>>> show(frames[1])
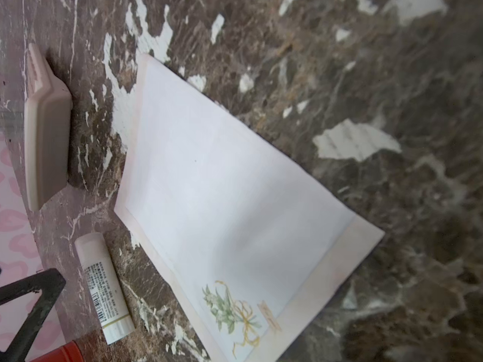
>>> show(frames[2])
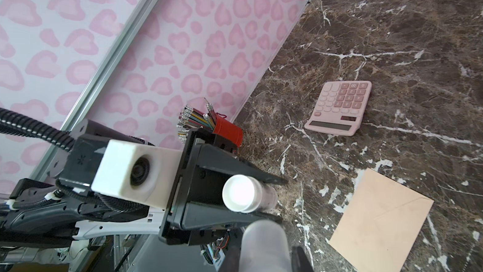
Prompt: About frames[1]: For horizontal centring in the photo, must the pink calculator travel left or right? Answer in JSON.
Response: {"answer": "right"}

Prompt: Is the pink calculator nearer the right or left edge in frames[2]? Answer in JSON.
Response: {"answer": "right"}

